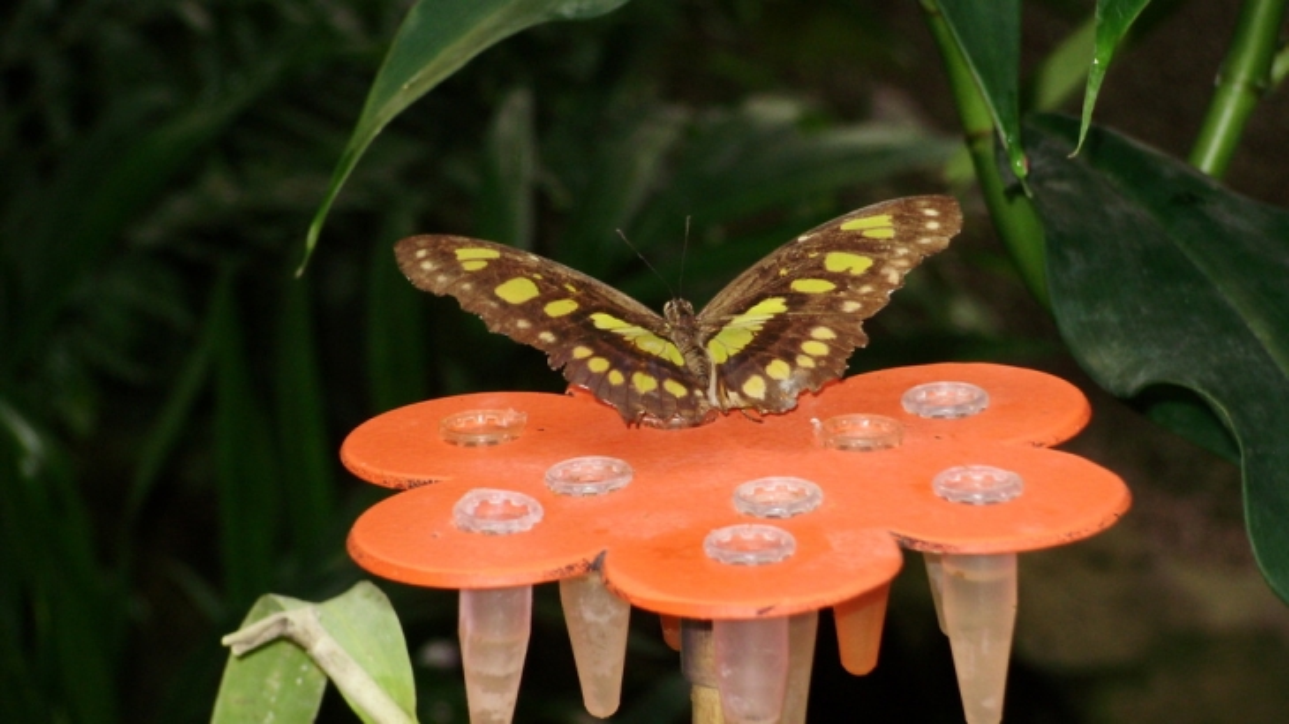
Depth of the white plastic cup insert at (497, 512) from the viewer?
Somewhere near 267 mm.

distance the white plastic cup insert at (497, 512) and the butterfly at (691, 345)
My estimate is 48 mm.

